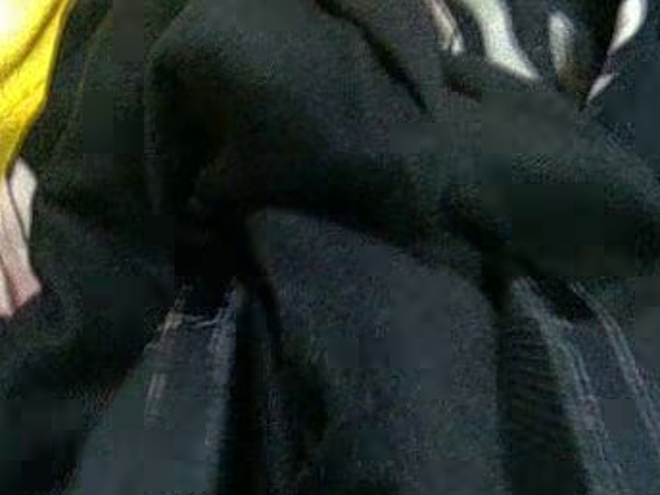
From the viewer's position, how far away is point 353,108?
0.08 m

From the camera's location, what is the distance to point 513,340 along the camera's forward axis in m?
0.09

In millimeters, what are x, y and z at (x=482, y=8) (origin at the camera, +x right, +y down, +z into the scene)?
(20, -32, 103)

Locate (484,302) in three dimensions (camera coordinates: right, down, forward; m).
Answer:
(0.018, 0.006, 0.092)

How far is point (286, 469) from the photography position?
7.8 cm

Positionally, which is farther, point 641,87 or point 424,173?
point 641,87

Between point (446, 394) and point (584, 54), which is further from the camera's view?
point (584, 54)

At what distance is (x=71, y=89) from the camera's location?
10.6cm

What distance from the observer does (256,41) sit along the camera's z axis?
0.264ft

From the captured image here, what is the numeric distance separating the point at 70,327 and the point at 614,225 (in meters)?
0.07

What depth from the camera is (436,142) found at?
8.7 centimetres

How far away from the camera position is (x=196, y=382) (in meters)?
0.08

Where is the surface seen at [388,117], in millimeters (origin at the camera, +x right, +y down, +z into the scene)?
(6, -14, 85)

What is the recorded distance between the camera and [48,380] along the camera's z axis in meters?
0.09

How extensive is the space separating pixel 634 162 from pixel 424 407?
0.04m

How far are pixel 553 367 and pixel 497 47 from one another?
45mm

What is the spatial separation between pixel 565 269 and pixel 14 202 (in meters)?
0.08

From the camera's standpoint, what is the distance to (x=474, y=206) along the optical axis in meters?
0.09

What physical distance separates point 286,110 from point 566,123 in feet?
0.12

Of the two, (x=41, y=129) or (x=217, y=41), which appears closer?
(x=217, y=41)

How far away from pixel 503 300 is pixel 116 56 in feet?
0.18
